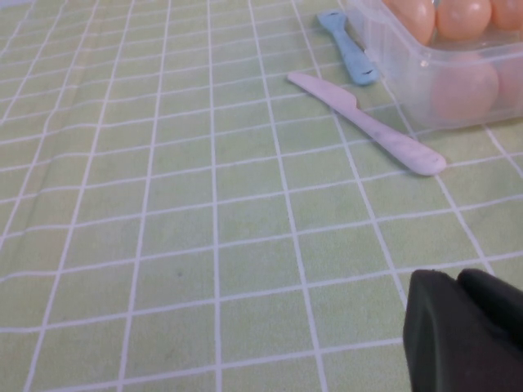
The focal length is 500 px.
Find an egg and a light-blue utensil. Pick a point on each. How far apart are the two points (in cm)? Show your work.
Egg: pixel (462, 20), depth ≈ 40.6 cm
Light-blue utensil: pixel (364, 73), depth ≈ 41.5 cm
Difference in the image plane ≈ 8.7 cm
Depth difference = 41.5 - 40.6 = 0.9 cm
Straight-line distance = √(difference in the image plane² + depth difference²) = √(8.7² + 0.9²) = 8.7 cm
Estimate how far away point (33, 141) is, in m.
0.44
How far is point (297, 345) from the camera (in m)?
0.24
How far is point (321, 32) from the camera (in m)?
0.50
